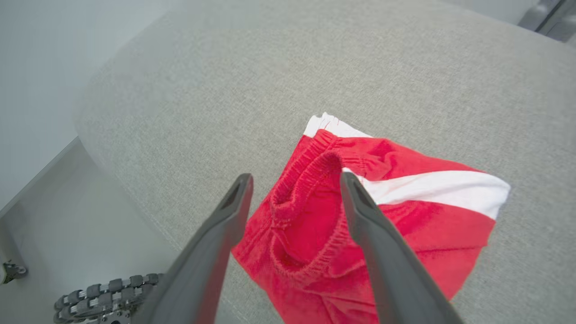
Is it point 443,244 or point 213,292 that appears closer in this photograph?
point 213,292

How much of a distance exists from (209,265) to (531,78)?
353 millimetres

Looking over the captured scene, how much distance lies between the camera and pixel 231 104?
27.4 centimetres

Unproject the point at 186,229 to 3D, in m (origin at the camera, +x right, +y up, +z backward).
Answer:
(-0.111, -0.075, -0.242)

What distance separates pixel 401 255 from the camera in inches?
2.53

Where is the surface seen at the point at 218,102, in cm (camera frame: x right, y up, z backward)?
(-8.7, 7.4, -28.0)

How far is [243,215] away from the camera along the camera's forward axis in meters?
0.091

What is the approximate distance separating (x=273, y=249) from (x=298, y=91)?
0.593 feet

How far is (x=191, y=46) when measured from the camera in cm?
33.8

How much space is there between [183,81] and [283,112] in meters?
0.161

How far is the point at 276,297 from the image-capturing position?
6.70 inches

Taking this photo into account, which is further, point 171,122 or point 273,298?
point 171,122

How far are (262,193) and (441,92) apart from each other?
21.7 cm

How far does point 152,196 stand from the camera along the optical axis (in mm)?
265

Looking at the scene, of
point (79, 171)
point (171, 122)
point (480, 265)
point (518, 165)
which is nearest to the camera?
point (480, 265)

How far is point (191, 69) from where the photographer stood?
0.315 metres

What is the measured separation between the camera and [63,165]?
741 mm

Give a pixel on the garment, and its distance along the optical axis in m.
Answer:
(405, 225), 0.155 m
